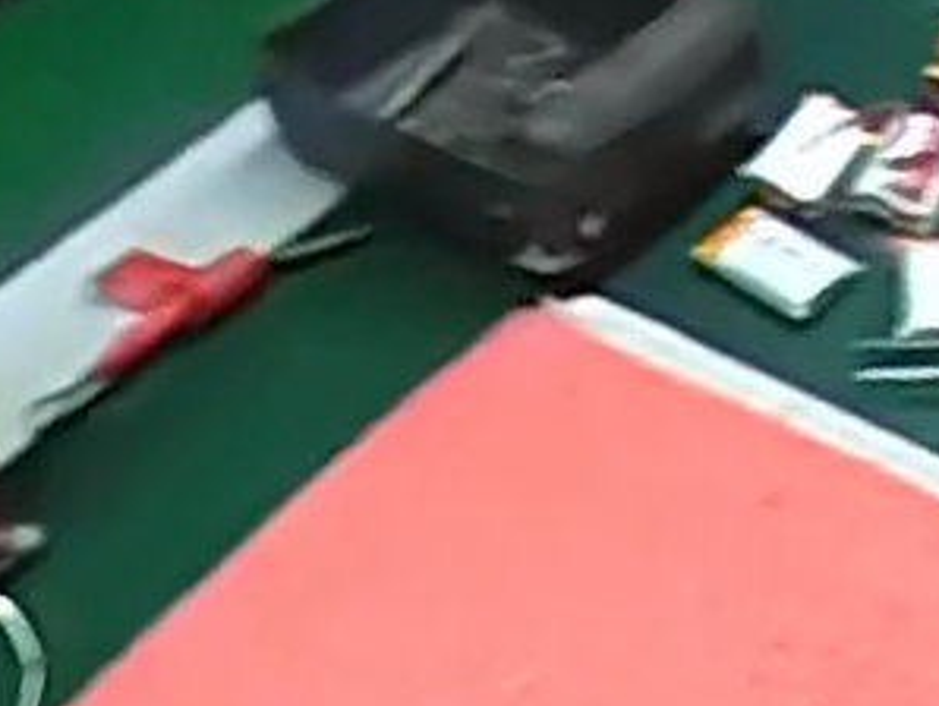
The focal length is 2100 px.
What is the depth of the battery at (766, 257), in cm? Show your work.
Edges: (712, 228), (833, 300)
True size ≈ 3.1 cm
Apparent size = √((833 - 712)² + (300 - 228)²) = 141 px
Depth = focal length · true size / apparent size = 2100 · 3.1 / 141 = 46.2 cm
